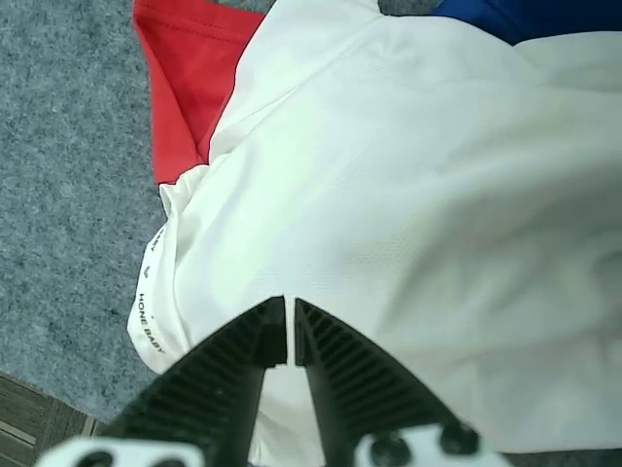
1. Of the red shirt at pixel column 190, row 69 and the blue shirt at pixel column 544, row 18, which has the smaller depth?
the blue shirt
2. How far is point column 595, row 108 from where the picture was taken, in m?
roughly 0.142 meters
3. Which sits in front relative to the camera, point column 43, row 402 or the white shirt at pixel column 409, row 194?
the white shirt at pixel column 409, row 194
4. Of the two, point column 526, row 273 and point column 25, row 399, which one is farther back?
point column 25, row 399
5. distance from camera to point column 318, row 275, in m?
roughly 0.150 meters
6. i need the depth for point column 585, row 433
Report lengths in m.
roughly 0.182 meters
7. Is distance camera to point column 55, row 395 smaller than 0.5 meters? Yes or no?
yes
